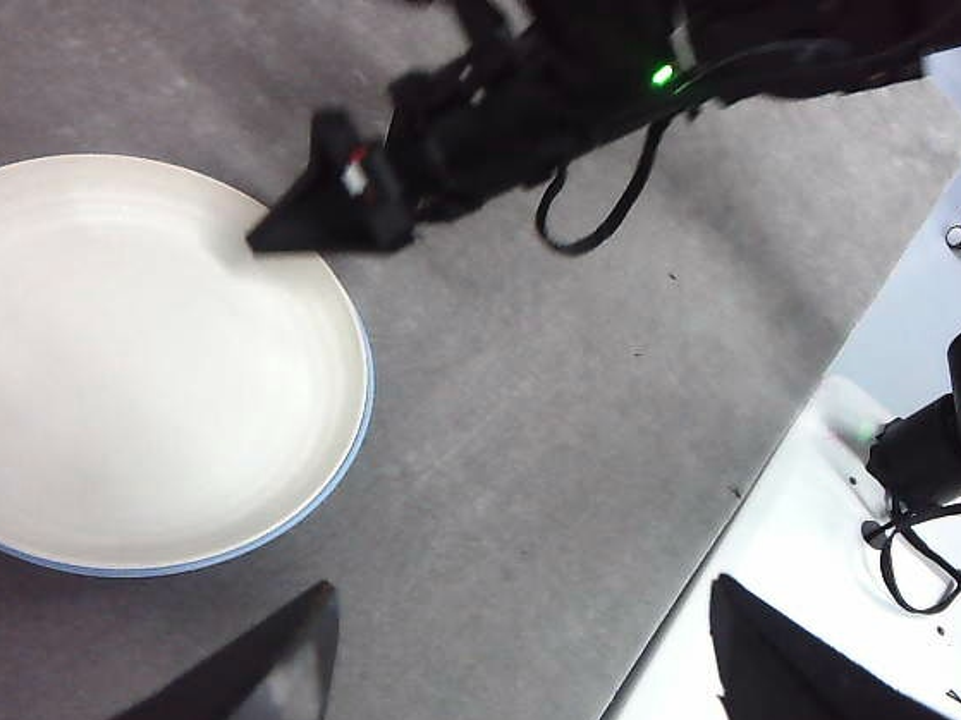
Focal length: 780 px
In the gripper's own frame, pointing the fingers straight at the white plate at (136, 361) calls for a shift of 174mm left and 29mm down.
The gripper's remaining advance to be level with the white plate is 229mm.
